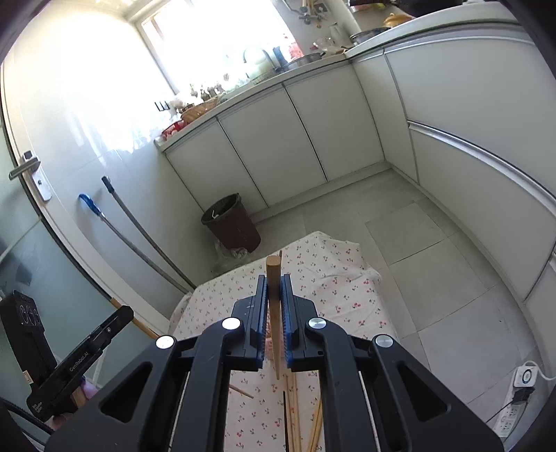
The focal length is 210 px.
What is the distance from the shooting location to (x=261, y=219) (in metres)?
1.432

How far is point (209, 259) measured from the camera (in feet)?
4.031

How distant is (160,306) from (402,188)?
133.2 cm

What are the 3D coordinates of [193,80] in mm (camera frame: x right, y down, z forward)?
(-683, -1251, 1389)

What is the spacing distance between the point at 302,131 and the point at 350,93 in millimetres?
358

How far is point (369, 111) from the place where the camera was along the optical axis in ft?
3.278

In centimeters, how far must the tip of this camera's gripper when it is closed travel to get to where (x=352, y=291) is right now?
37.8

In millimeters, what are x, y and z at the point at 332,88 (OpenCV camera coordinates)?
(311, -759, 942)

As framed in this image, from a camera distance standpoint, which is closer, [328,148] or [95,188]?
[95,188]

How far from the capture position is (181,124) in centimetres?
115.9

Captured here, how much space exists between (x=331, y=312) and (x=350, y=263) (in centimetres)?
17.7

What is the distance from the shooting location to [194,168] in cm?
121.2

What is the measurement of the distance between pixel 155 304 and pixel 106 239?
1.071 ft

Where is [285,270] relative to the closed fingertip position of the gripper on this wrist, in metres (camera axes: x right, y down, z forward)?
(0.031, 0.078, 0.465)

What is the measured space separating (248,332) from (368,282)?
44.2 centimetres

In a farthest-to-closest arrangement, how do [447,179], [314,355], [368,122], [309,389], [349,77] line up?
[368,122]
[349,77]
[447,179]
[309,389]
[314,355]

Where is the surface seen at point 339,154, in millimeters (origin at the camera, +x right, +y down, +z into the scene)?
(383, -443, 1166)

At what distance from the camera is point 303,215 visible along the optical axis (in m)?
1.293

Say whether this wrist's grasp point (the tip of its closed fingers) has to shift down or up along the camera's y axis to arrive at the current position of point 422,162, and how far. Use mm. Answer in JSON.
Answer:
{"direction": "up", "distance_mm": 324}

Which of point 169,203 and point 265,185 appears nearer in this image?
point 169,203

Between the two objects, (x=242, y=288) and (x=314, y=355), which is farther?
(x=242, y=288)

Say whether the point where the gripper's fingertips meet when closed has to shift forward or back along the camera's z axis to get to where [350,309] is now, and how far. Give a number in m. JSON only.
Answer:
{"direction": "forward", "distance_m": 0.284}

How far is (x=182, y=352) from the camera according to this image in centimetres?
6.7

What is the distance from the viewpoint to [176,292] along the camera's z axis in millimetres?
879

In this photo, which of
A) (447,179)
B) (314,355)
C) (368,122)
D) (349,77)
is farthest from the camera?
(368,122)

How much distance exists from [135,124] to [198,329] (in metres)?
1.134

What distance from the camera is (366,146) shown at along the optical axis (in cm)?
112.7
